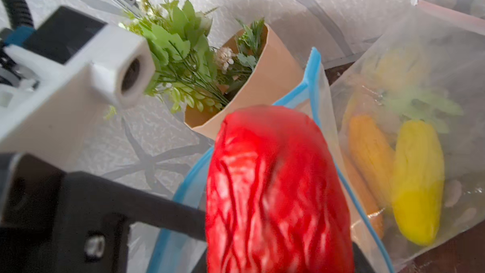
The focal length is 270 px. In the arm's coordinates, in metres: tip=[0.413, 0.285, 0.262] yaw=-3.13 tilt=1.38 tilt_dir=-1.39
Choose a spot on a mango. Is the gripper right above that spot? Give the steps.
Mango: at (275, 210)
Going straight down, the gripper lands at: (282, 251)
Offset right in the image ~ 0.019 m, after correcting for the viewing angle (in raw pixels, the point is left of the landing spot)
Offset up in the image ~ -0.002 m
Image right, in the arm's axes = (cos(yaw), sin(yaw)) = (cos(-3.13), sin(-3.13)) = (-1.000, -0.012)
Image up, in the arm's axes = (-sin(yaw), cos(yaw)) = (0.012, -1.000)
Move = offset right * image right + offset up * image up = 0.019 * (-1.000, -0.012) + (-0.002) * (0.012, -1.000) = (-0.019, 0.002) m
Target = tip + move = (0.413, 0.285) + (-0.019, 0.002) = (0.394, 0.287) m
Length of the move = sqrt((-0.019)**2 + 0.002**2) = 0.019 m
Lined up (within 0.02 m)? 0.019 < 0.02, so yes
